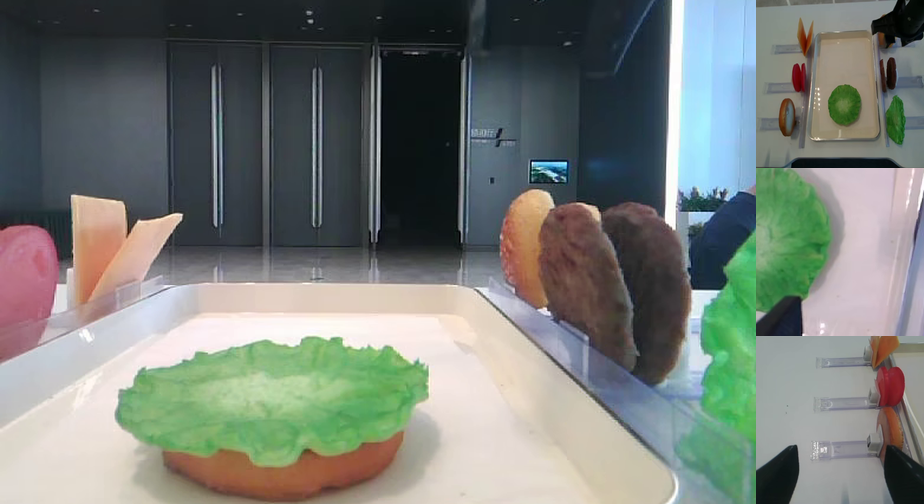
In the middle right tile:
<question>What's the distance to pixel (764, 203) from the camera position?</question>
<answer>Depth: 25.6 centimeters.</answer>
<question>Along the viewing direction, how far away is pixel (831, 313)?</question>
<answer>29.2 centimeters.</answer>
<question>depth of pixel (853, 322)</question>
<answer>Its depth is about 29.0 centimeters.</answer>
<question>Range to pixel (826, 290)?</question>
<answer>It's 28.8 centimeters away.</answer>
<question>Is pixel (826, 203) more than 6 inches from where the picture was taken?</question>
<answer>yes</answer>
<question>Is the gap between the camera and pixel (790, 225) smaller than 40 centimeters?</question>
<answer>yes</answer>
